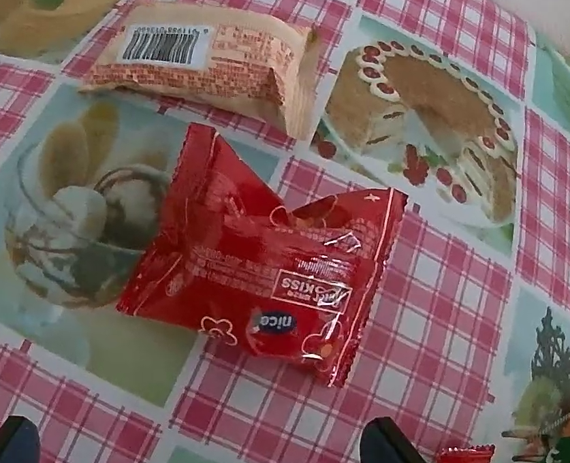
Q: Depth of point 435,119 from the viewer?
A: About 21.1 centimetres from the camera.
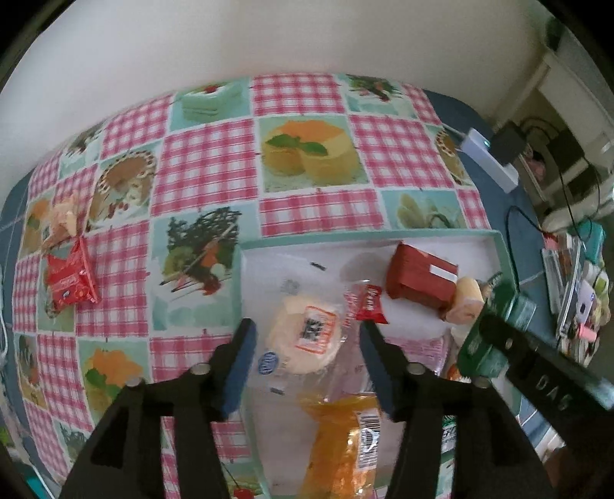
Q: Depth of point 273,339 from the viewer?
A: About 14.2 centimetres from the camera.
